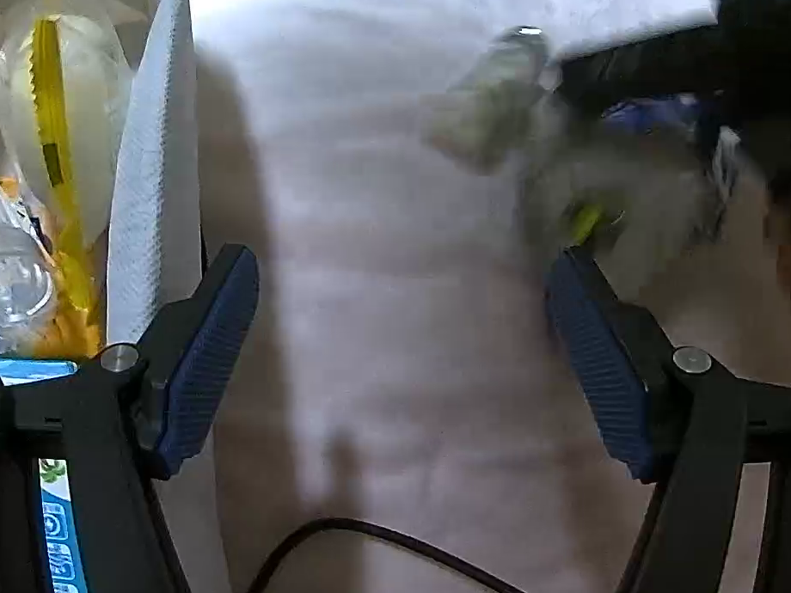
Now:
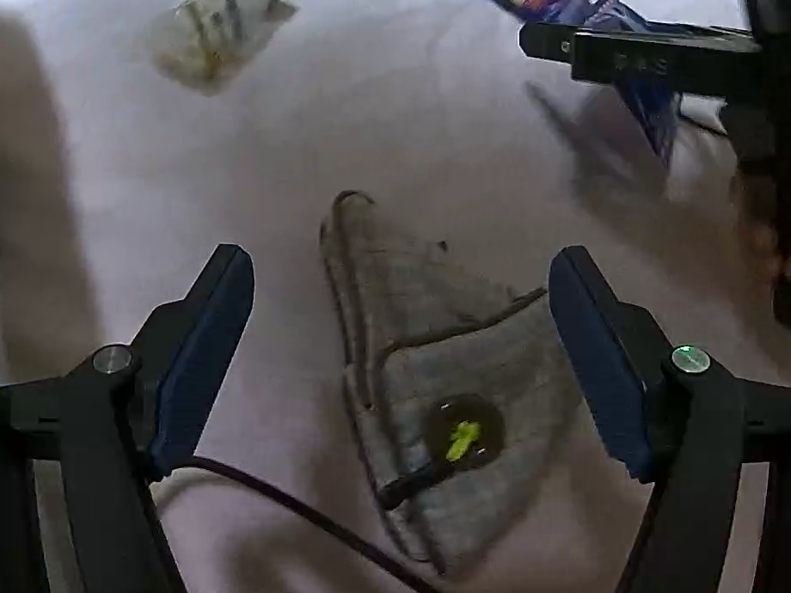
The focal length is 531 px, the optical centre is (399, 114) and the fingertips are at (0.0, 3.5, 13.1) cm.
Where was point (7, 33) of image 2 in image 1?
[213, 78]
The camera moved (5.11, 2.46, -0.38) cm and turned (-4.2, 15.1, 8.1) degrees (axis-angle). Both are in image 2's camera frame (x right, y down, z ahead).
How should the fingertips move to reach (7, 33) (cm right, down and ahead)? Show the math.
Same point in image 1: (213, 78)
Lens distortion: too large to triangulate
Depth by eye ≈ 20.9 cm
Right of the camera ≈ -19.5 cm
Down from the camera ≈ -4.0 cm
From the fingertips = (right, down, depth) − fingertips = (-19.5, -4.0, 20.9) − (0.0, 3.5, 13.1) = (-19.5, -7.5, 7.8) cm
Would closing now pinch that exact spot? no
